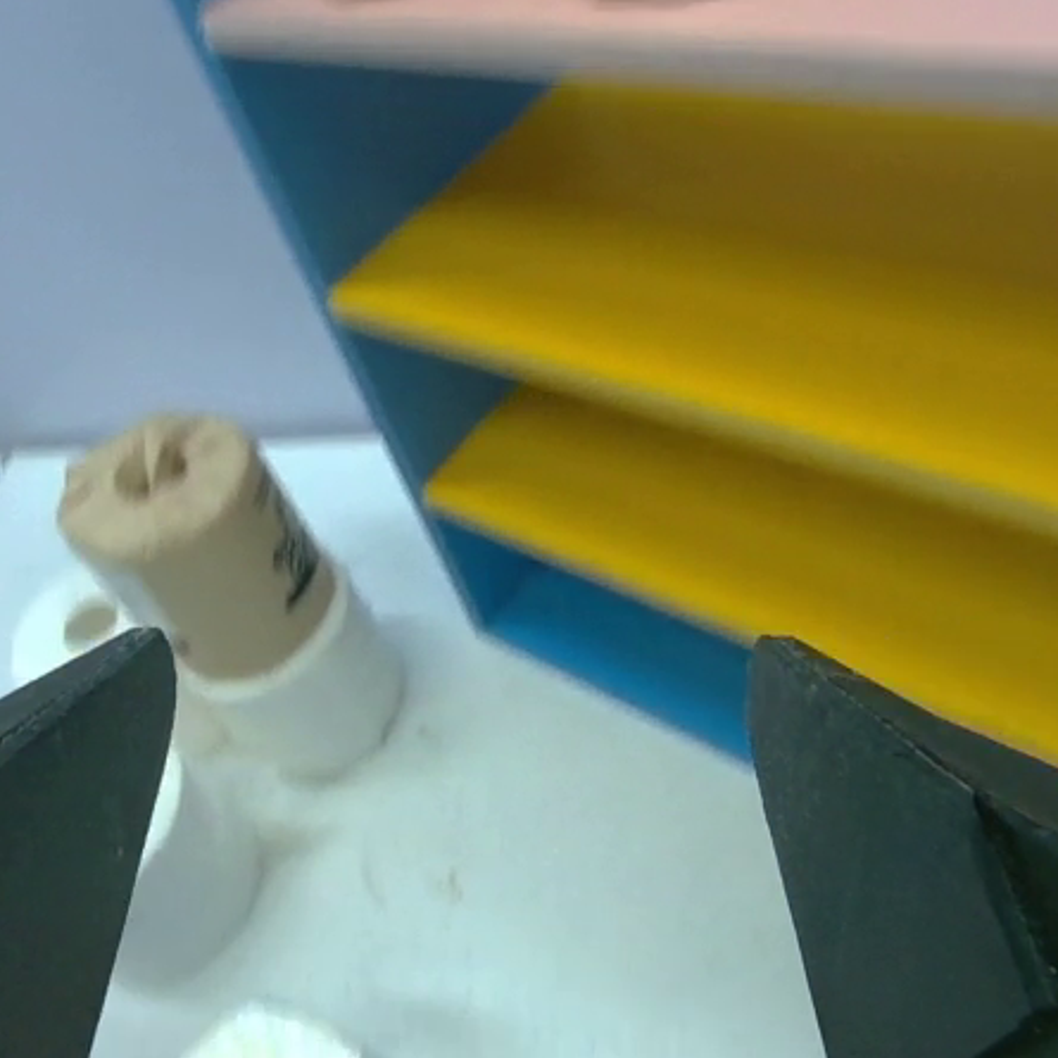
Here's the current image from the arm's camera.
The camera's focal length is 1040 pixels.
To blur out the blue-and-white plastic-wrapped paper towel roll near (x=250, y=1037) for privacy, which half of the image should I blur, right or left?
Left
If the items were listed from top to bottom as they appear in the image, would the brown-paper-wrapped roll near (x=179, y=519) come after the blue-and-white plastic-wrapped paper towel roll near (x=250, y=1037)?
No
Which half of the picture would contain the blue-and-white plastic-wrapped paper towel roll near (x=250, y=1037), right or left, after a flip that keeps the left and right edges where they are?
Left
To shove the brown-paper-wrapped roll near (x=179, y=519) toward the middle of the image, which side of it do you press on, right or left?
Left
